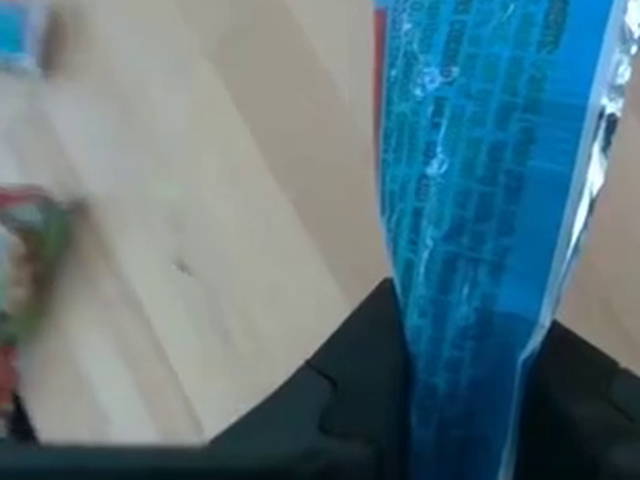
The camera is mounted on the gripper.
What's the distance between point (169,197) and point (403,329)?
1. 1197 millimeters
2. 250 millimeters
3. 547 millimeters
2.
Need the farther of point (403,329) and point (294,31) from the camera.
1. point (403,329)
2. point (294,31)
2.
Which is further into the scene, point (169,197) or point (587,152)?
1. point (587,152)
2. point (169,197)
2.
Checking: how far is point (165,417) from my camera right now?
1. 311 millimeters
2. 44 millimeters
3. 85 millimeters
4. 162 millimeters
1.
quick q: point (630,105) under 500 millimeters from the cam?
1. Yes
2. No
1.
